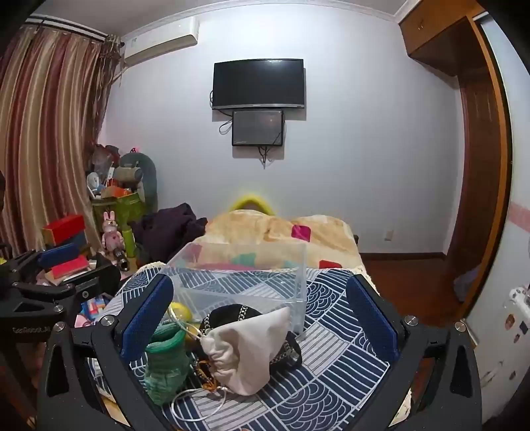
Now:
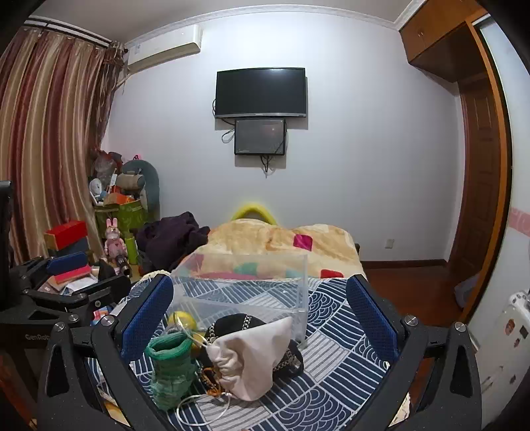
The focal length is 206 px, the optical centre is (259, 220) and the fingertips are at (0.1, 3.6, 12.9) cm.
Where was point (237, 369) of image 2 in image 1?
[232, 362]
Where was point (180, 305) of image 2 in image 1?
[176, 296]
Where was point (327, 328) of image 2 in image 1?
[325, 319]
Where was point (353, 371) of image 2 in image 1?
[352, 364]
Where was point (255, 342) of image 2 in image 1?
[250, 333]
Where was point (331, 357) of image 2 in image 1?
[330, 350]
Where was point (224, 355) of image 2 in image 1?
[219, 347]
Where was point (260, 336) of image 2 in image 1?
[256, 327]
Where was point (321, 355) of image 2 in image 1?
[319, 348]
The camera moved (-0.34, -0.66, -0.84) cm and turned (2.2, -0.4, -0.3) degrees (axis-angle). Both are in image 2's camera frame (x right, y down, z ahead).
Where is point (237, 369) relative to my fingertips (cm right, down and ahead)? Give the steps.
Same point in image 1: (232, 362)
Lens distortion: too large to triangulate
Depth by eye ≈ 18.0 cm
Right of the camera ≈ -2.4 cm
Down from the camera ≈ 16.3 cm
Offset = (right, down, depth) − fingertips = (-2.4, 16.3, 18.0) − (0.1, 3.6, 12.9) = (-2.5, 12.7, 5.1) cm
If I closed now, would that point be between the fingertips? no
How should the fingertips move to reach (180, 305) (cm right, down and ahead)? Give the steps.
Same point in image 1: (176, 296)
Lens distortion: too large to triangulate
Depth by eye ≈ 29.9 cm
Right of the camera ≈ -12.9 cm
Down from the camera ≈ 14.0 cm
Offset = (right, down, depth) − fingertips = (-12.9, 14.0, 29.9) − (0.1, 3.6, 12.9) = (-13.0, 10.4, 17.0) cm
If I closed now, would that point be between the fingertips? no
